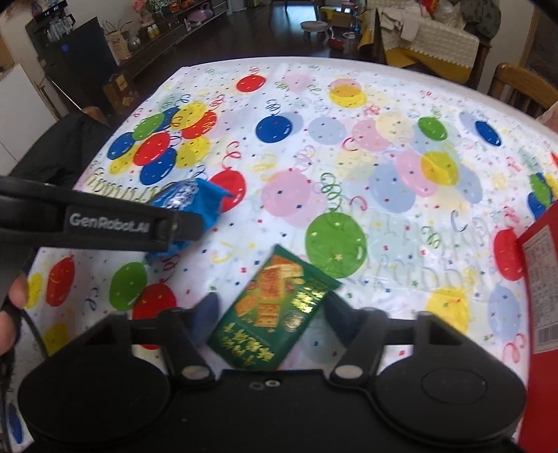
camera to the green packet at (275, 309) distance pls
15.8 cm
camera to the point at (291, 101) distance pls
27.5 cm
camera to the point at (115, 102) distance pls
158.3 cm
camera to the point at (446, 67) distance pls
119.2 cm
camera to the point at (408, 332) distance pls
7.9 cm
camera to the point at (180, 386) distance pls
5.2 cm
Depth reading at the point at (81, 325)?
17.3 cm
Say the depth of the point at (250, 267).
18.5 cm
